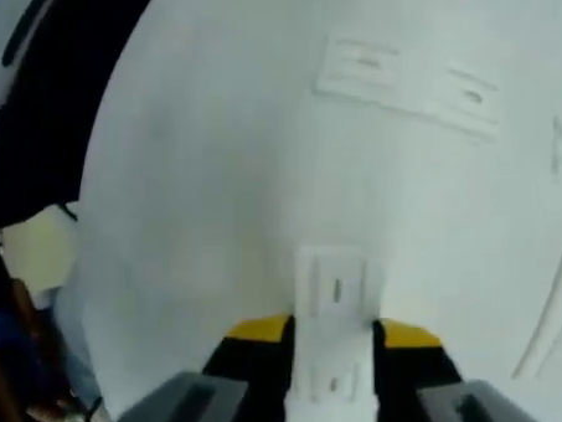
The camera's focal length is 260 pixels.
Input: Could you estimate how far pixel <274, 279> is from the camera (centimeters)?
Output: Around 13.3 centimeters.
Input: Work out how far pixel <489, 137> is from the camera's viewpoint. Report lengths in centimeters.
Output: Around 10.8 centimeters.
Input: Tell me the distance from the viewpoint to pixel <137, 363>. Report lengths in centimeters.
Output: Around 15.7 centimeters.
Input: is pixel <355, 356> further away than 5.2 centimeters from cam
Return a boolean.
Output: True
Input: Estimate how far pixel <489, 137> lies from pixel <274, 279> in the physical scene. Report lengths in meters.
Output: Around 0.143 meters.
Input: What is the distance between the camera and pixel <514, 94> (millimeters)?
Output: Around 101 millimeters.
